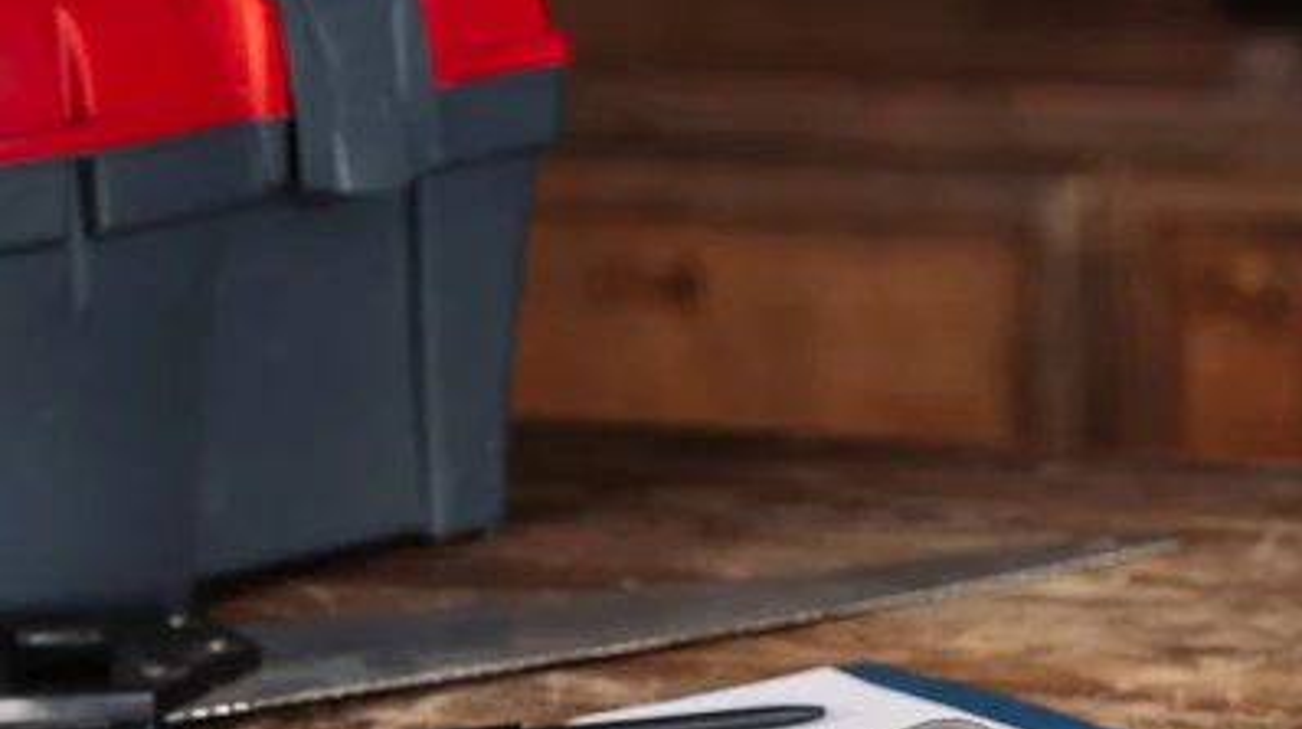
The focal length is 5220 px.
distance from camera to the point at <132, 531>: 6.6ft.
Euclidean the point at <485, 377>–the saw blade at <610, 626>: 0.8ft.
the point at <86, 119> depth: 6.3ft.
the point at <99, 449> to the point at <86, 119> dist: 0.4ft.
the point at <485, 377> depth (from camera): 7.2ft.
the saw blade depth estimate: 6.5ft.
